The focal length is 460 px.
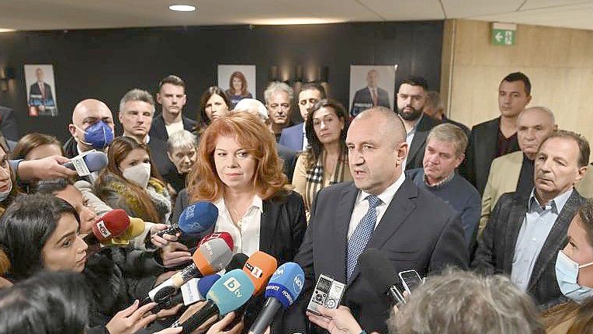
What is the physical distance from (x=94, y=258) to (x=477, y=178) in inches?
120

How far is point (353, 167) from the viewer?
1991 millimetres

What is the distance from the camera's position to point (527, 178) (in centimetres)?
309

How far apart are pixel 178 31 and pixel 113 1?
271 cm

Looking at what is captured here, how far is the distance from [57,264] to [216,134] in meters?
0.85

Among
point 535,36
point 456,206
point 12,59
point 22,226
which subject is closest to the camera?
point 22,226

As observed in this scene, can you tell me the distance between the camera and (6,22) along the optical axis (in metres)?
6.79

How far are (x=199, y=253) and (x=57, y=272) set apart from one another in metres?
0.65

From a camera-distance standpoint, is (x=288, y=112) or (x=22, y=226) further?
(x=288, y=112)

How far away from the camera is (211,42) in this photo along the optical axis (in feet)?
23.4

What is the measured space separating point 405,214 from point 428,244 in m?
0.15

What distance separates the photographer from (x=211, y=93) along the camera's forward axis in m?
4.37

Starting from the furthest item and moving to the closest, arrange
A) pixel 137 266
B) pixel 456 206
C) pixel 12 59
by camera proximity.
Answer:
pixel 12 59 → pixel 456 206 → pixel 137 266

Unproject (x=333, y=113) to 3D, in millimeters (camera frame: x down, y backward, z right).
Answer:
(-398, -3391, 272)

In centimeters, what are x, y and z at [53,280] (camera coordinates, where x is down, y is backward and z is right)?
(26, -106, -56)

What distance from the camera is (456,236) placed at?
1.82 meters

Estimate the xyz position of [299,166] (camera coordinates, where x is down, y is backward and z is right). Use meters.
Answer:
(0.00, -3.49, 0.03)

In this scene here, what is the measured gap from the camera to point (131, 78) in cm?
765

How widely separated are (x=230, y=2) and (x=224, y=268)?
333 centimetres

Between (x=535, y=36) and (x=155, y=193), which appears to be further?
(x=535, y=36)

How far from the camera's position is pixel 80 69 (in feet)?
26.1

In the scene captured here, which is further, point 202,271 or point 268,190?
point 268,190

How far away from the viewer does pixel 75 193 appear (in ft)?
7.21
